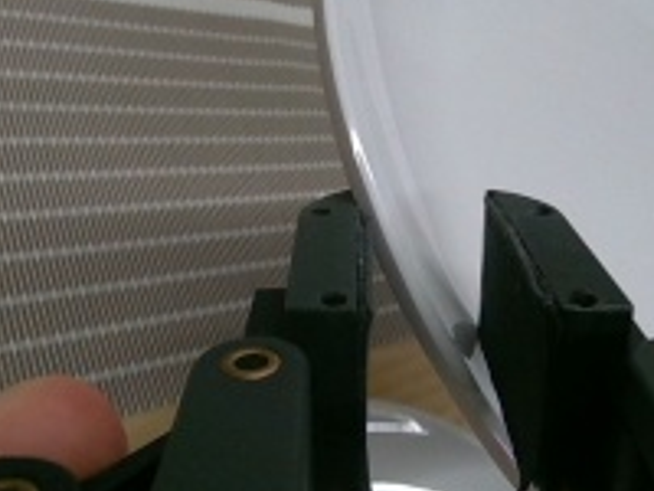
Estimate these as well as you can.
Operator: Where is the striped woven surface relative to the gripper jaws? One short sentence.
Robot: The striped woven surface is to the left of and behind the gripper jaws.
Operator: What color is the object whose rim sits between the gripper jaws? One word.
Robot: White
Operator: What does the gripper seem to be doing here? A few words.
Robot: Grasping a round white object by its rim
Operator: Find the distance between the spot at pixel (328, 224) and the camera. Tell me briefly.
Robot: It's 3.5 inches away.
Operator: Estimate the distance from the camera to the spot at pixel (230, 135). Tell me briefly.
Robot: It's about 10.5 inches away.
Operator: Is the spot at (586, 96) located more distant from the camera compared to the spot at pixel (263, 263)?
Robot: no
